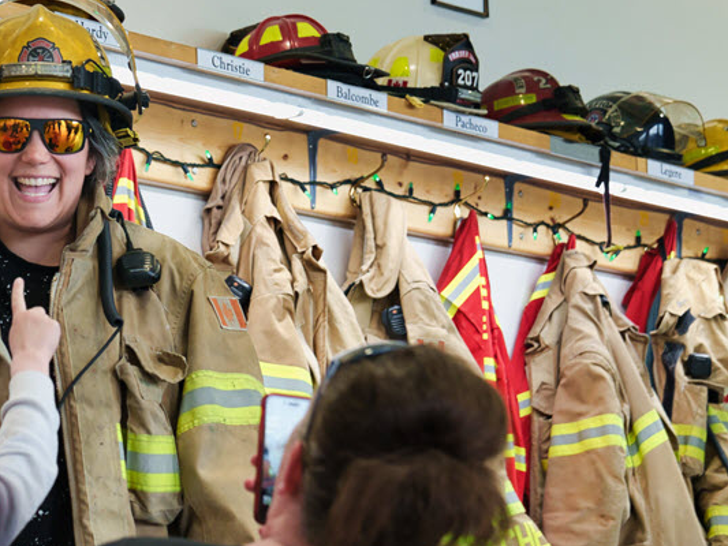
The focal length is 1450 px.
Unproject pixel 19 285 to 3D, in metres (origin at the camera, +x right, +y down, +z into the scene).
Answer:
(-0.58, 0.02, 2.40)

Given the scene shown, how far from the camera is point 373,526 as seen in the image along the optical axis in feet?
4.45

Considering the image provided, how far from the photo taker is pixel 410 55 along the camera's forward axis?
509cm

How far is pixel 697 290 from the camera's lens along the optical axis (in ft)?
18.6

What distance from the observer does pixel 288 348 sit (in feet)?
14.0

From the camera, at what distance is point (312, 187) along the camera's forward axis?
16.3ft

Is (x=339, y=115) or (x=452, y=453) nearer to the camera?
(x=452, y=453)

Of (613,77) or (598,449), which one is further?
(613,77)

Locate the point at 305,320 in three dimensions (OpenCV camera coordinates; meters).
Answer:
(-0.18, 0.15, 4.56)

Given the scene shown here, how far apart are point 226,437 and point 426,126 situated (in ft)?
7.59

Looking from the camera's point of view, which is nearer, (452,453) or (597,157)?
(452,453)

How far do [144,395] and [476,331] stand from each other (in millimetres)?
2502

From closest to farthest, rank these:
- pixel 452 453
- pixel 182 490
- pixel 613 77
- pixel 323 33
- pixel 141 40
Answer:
pixel 452 453
pixel 182 490
pixel 141 40
pixel 323 33
pixel 613 77

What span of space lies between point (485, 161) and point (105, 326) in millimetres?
2547

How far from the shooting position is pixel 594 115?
5607 millimetres

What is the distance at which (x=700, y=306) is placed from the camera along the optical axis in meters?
5.60

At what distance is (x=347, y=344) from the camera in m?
4.56

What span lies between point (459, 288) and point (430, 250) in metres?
0.30

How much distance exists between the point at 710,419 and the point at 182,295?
306 centimetres

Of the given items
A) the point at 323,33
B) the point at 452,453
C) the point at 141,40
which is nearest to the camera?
the point at 452,453

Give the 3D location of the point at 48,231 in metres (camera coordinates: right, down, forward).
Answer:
(-0.59, -0.08, 2.69)

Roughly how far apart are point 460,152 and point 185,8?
1.10 m

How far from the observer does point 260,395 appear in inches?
105
